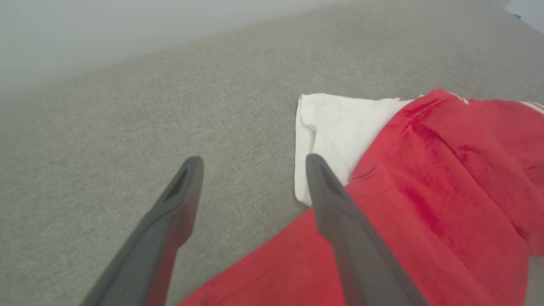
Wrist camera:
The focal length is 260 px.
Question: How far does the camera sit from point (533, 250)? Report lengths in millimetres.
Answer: 186 millimetres

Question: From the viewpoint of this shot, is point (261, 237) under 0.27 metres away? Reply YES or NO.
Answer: YES

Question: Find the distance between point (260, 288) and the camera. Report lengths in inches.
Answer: 7.2 inches

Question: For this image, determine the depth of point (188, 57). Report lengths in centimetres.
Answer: 32.6 centimetres

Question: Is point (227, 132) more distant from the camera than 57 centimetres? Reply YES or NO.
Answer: NO

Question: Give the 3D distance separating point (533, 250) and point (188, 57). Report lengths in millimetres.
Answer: 382 millimetres

